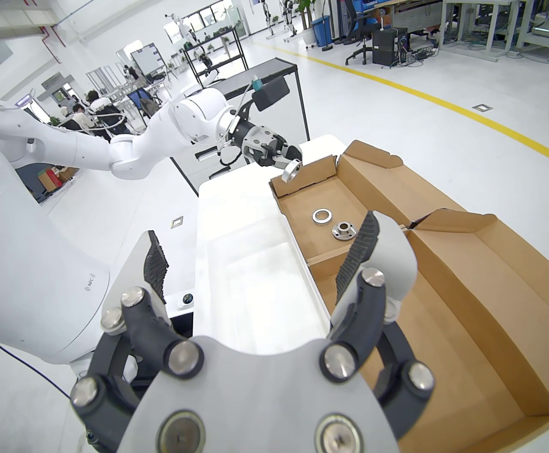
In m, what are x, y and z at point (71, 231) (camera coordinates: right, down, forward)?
(-2.370, 0.170, 2.492)

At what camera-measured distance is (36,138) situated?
376 millimetres

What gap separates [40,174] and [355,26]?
5912 millimetres

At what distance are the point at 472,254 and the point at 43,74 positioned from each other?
333.00 inches

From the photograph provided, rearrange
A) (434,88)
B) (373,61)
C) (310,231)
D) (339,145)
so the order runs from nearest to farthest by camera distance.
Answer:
(310,231) → (339,145) → (434,88) → (373,61)

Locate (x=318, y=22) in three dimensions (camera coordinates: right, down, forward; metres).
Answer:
(1.134, -4.037, 4.048)

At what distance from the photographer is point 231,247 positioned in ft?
1.710

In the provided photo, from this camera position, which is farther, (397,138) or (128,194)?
(128,194)

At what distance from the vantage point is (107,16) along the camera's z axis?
465.3 centimetres

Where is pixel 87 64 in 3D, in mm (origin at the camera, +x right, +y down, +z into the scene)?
(-4623, -4044, 5117)

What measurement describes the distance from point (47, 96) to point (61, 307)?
7.427 metres

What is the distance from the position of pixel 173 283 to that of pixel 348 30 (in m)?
4.784

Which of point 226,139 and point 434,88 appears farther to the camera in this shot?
point 434,88

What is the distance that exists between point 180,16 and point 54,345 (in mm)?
7176

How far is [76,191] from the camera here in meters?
3.418

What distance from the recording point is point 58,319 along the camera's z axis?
1.155 feet

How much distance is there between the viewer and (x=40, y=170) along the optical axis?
10.566 feet

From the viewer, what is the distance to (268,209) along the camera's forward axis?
64.6 cm

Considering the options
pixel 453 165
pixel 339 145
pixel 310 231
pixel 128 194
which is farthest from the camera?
pixel 128 194

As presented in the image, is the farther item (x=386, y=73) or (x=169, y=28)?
(x=169, y=28)

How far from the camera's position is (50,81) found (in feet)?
16.147

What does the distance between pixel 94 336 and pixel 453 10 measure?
528.4 cm

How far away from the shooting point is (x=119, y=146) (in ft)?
1.626
